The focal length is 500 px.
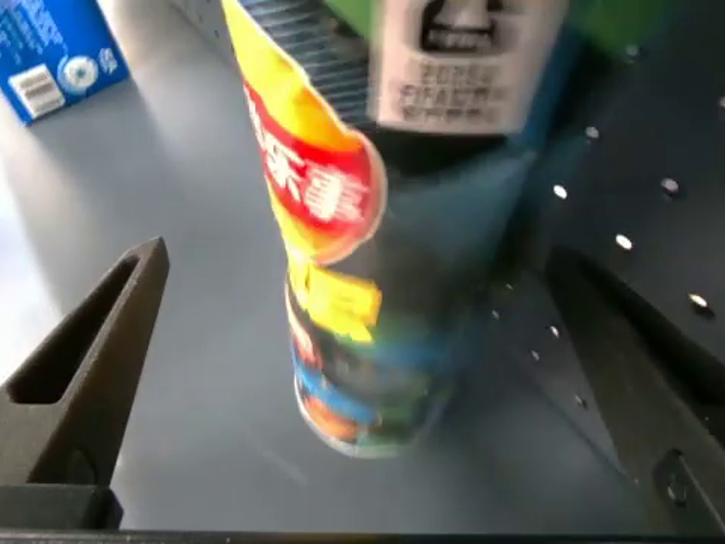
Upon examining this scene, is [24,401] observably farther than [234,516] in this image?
No

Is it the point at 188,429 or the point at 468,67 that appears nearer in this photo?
the point at 468,67

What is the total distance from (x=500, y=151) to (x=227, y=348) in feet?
0.647

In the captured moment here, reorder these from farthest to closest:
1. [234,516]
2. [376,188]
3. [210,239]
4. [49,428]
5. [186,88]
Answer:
[186,88]
[210,239]
[234,516]
[376,188]
[49,428]

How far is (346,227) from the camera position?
98 mm

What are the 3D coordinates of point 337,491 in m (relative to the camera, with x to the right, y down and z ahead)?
(-0.011, 0.096, 0.215)

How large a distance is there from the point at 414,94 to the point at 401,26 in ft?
0.033

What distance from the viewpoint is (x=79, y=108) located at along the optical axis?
359 mm

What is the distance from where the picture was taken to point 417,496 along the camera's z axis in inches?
8.49

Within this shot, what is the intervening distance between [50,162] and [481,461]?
13.04 inches

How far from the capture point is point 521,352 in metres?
0.247

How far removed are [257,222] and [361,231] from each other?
20.9cm

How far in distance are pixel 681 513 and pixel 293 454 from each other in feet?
0.554

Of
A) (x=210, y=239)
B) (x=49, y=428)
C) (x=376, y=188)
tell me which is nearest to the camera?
(x=49, y=428)

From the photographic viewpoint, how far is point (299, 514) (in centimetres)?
21.0

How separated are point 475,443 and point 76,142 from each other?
32.7cm

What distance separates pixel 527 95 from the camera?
0.078m

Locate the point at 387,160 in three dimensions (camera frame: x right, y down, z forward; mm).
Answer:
(4, -19, 84)

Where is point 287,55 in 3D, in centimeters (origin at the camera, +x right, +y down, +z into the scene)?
(-1.1, -3.3, 7.5)

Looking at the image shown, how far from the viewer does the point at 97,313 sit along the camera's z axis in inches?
3.64

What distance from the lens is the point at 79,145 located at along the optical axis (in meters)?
0.339

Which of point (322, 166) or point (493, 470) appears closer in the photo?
point (322, 166)

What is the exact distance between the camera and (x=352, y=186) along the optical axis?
3.53 inches
